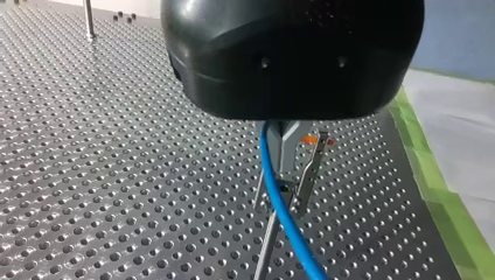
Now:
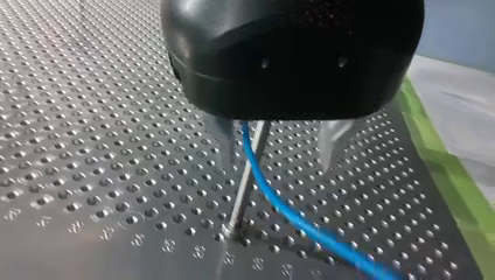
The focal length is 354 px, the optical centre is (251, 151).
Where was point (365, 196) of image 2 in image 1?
[372, 250]
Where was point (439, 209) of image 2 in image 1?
[441, 258]
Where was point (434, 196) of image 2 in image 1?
[437, 243]
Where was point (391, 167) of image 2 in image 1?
[395, 214]
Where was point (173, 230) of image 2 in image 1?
out of view
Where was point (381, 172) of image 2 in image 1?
[385, 220]
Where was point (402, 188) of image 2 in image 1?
[405, 237]
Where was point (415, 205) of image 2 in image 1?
[417, 256]
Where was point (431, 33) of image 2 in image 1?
[431, 44]
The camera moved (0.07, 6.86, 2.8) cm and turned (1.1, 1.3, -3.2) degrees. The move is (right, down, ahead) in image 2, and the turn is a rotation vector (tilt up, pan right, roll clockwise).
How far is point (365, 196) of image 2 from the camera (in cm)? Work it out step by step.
In image 1: (372, 250)
Lens distortion: small
Corrected for the turn = (372, 250) rotated by (-1.1, -1.3, 3.2) degrees = (358, 263)
Disparity in y = 263 - 196 = 67 px
Pixels from centre = 263 - 151 = 112 px
Depth = (focal length * move down - pixels from centre * move ahead) / disparity = (354 * 6.86 - 112 * 2.8) / 67 = (2428.44 - 313.6) / 67 = 2114.84 / 67 = 31.6 cm
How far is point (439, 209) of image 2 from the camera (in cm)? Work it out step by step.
In image 1: (441, 258)
Lens distortion: small
Corrected for the turn = (441, 258) rotated by (-1.1, -1.3, 3.2) degrees = (426, 274)
Disparity in y = 274 - 209 = 65 px
Pixels from centre = 274 - 151 = 123 px
Depth = (focal length * move down - pixels from centre * move ahead) / disparity = (354 * 6.86 - 123 * 2.8) / 65 = (2428.44 - 344.4) / 65 = 2084.04 / 65 = 32.1 cm
